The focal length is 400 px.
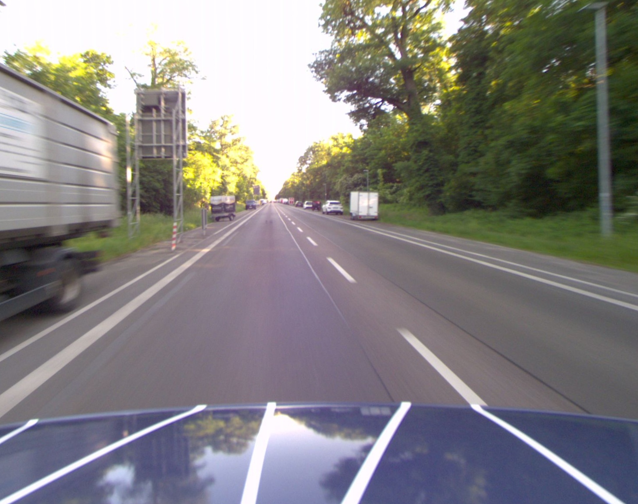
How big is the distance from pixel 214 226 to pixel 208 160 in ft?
83.2

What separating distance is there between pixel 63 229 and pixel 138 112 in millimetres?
11787

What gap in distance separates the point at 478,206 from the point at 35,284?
3137 cm

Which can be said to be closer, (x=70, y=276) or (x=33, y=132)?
(x=33, y=132)

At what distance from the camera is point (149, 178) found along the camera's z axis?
30121mm

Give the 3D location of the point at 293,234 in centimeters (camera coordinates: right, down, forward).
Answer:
(-130, -85, 1860)

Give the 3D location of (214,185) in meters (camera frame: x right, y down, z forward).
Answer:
(-17.06, -10.65, 61.19)

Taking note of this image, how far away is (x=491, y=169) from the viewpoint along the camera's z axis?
23.5 meters

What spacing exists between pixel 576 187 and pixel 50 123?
2083 centimetres

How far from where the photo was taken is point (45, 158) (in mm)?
4915

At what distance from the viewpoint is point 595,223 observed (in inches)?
709

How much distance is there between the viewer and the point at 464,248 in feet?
48.0

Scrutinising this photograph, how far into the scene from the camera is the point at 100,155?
6.66m

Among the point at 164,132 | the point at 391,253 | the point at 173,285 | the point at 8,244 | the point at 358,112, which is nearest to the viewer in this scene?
the point at 8,244

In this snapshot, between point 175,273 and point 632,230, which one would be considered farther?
point 632,230

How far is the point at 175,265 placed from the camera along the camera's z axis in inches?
418

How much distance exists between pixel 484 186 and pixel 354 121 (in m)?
12.4

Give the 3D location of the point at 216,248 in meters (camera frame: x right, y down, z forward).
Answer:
(-3.74, -0.13, 13.89)

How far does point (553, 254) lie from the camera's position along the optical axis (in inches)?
509

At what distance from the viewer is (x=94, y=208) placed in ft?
21.2

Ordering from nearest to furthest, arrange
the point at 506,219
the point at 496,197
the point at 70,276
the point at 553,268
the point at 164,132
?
the point at 70,276
the point at 553,268
the point at 164,132
the point at 506,219
the point at 496,197

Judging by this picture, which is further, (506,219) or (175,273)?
(506,219)

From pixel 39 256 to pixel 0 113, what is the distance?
283cm
